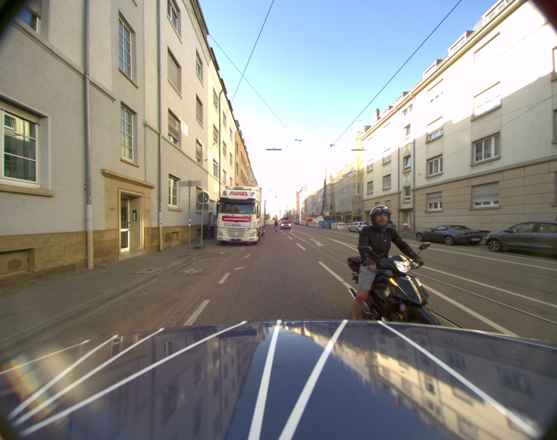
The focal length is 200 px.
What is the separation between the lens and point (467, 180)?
14.7m

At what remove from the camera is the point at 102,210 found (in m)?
6.12

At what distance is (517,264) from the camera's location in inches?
288

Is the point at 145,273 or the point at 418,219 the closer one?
the point at 145,273

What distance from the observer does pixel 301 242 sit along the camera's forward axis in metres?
14.3

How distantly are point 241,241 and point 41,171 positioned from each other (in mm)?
7998

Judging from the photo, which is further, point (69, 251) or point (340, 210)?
point (340, 210)

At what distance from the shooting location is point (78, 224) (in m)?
5.34

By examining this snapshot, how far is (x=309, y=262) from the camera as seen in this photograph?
25.3 ft

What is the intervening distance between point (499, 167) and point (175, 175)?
20.0 m

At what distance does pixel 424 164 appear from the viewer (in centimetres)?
1870

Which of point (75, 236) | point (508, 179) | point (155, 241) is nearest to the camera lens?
point (75, 236)

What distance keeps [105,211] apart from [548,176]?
66.7 ft

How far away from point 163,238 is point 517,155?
20.6 metres

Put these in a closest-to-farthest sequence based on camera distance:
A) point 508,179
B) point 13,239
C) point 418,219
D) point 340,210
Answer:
point 13,239
point 508,179
point 418,219
point 340,210

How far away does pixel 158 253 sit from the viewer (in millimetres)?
8936

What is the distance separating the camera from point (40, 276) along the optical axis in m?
4.46

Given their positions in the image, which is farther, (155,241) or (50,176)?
(155,241)

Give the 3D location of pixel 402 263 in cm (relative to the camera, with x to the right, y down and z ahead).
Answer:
(154, 52, 246)

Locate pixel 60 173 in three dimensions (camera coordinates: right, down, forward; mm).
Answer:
(-5486, -1222, 4896)

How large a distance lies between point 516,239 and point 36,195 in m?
16.8

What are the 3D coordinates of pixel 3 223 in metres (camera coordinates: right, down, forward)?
(-5.44, 0.03, 3.85)

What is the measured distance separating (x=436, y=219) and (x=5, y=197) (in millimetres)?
23665
